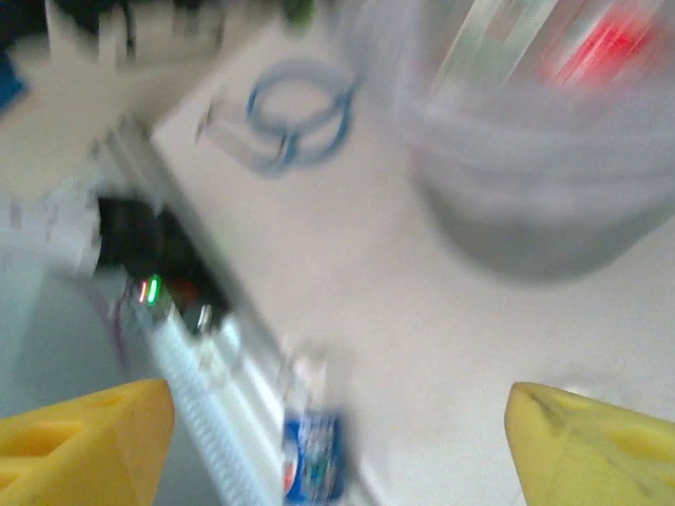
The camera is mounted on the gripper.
Operator: Given the surface at (186, 384) and the surface at (521, 313), return the one farther from the camera.
Robot: The surface at (186, 384), by depth.
Operator: Can you tell if the surface at (88, 454) is more than 10 cm away from the camera?
Robot: No
Operator: The surface at (58, 94) vs the surface at (566, 105): how much deeper into the scene is the first?
Robot: That's about 43.2 cm.
